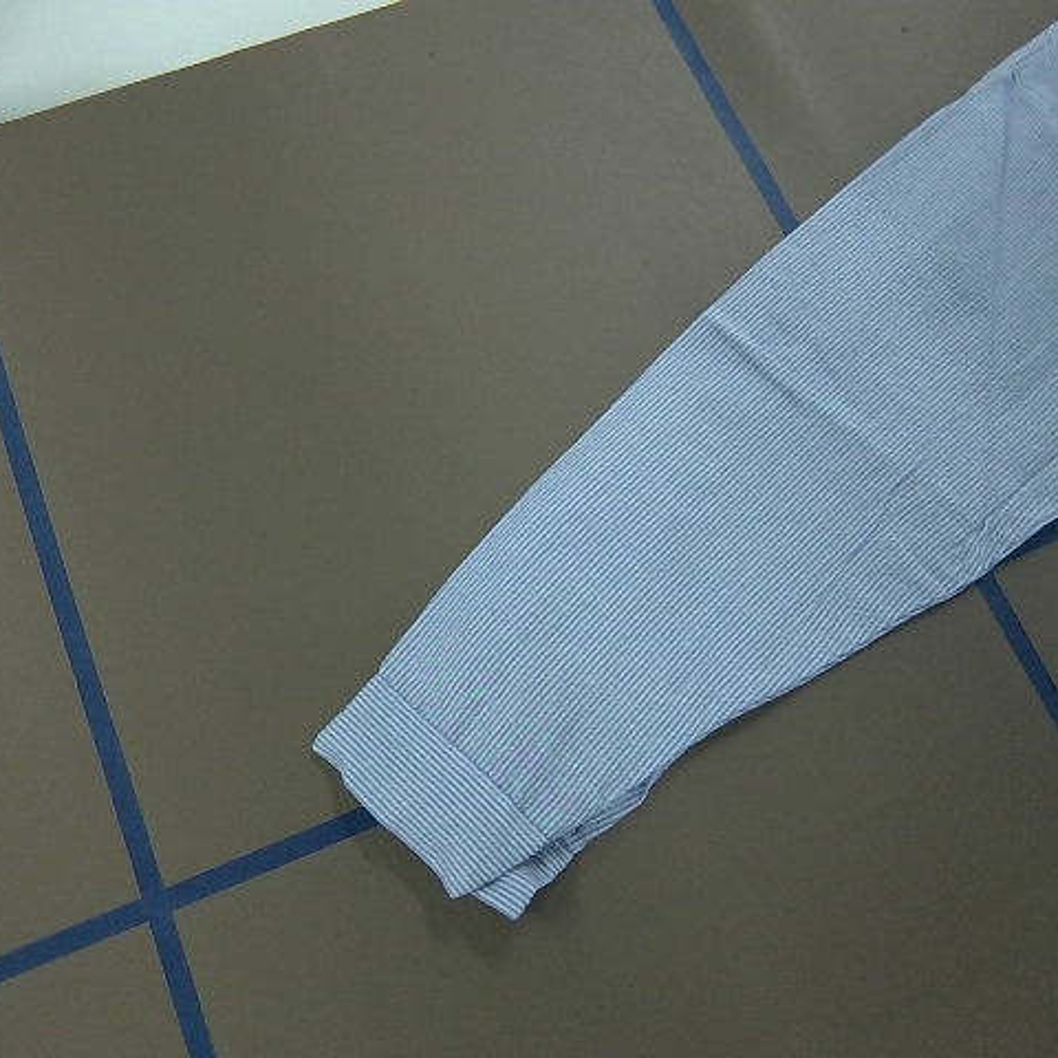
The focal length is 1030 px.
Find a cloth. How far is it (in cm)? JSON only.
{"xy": [933, 369], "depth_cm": 51.2}
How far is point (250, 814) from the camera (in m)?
0.44
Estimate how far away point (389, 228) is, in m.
0.53
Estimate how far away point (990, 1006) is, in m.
0.43
